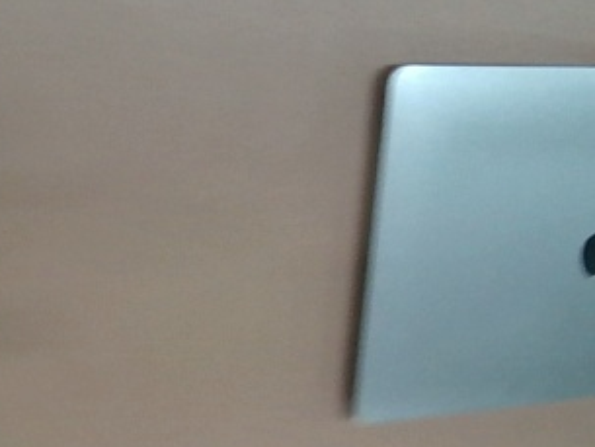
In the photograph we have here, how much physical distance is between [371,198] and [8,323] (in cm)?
20.6

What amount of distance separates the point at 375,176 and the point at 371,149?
0.015 meters

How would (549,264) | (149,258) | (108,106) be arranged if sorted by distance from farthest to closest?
(549,264) > (149,258) > (108,106)

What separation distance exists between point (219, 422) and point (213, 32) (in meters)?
0.218

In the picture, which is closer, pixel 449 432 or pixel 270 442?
pixel 270 442

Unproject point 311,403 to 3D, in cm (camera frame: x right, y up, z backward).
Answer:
(0.8, -10.8, -45.2)

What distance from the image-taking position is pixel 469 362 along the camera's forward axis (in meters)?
0.481

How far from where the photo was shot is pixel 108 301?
387mm

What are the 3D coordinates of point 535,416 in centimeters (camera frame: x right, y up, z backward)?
(15.8, -13.0, -52.1)

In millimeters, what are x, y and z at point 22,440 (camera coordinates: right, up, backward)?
(-150, -118, -391)

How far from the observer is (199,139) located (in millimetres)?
381

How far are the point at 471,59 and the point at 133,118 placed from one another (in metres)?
0.184

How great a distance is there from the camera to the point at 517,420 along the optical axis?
0.517 metres

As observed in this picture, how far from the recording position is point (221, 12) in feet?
1.207

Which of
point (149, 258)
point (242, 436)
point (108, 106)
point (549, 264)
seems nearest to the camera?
point (108, 106)

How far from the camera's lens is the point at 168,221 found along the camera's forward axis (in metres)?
0.387

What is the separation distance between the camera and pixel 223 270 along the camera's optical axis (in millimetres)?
407

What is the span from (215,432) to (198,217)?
13.2 cm

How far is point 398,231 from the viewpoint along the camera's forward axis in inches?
17.07

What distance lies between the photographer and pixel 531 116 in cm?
44.5

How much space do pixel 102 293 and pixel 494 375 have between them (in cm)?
25.6

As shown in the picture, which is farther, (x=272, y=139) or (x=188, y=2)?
(x=272, y=139)

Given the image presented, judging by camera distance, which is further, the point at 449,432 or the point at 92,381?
the point at 449,432
